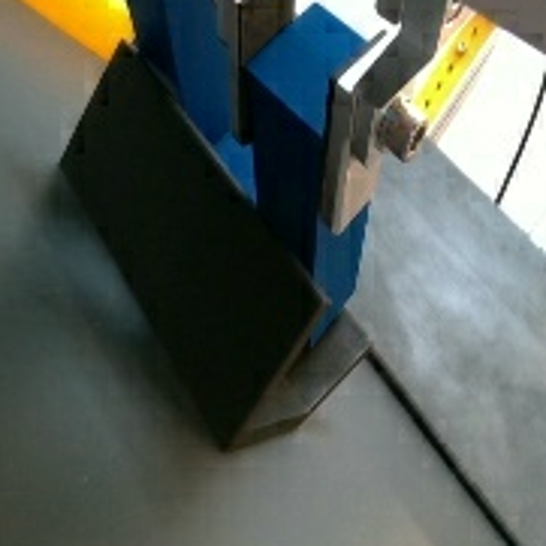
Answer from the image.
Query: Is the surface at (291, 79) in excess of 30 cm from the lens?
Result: No.
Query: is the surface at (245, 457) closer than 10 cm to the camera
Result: No.
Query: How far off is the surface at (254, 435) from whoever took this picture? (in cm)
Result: 16.4 cm.
